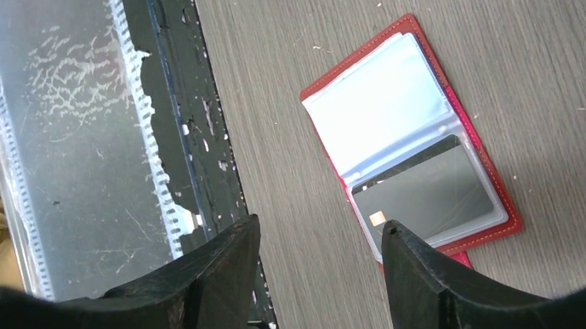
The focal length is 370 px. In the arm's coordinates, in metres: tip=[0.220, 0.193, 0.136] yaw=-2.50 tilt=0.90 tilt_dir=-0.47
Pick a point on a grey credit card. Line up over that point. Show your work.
Grey credit card: at (427, 193)
Where the gripper would land: (405, 195)
Error right in the picture ~ 0.015 m
Error up in the picture ~ 0.001 m
Picture right, in the arm's axes = (cos(yaw), sin(yaw)) = (cos(-2.50), sin(-2.50)) = (-0.801, -0.598)
Picture up, in the arm's axes = (-sin(yaw), cos(yaw)) = (0.598, -0.801)
Move = error right * picture right + error up * picture up = 0.015 * (-0.801, -0.598) + 0.001 * (0.598, -0.801) = (-0.011, -0.010) m
Goal = tip + move = (0.220, 0.193) + (-0.011, -0.010) = (0.209, 0.183) m
Length of the move = sqrt((-0.011)**2 + (-0.010)**2) = 0.015 m
Lined up before the move (within 0.02 m)? 0.015 < 0.02, so yes
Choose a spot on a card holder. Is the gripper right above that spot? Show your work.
Card holder: at (414, 169)
Where the gripper would land: (405, 195)
Error right in the picture ~ 0.005 m
Error up in the picture ~ 0.017 m
Picture right, in the arm's axes = (cos(yaw), sin(yaw)) = (cos(-2.50), sin(-2.50)) = (-0.801, -0.598)
Picture up, in the arm's axes = (-sin(yaw), cos(yaw)) = (0.598, -0.801)
Move = error right * picture right + error up * picture up = 0.005 * (-0.801, -0.598) + 0.017 * (0.598, -0.801) = (0.006, -0.017) m
Goal = tip + move = (0.220, 0.193) + (0.006, -0.017) = (0.226, 0.176) m
Length of the move = sqrt(0.006**2 + (-0.017)**2) = 0.018 m
Lined up (within 0.02 m)? 0.018 < 0.02, so yes
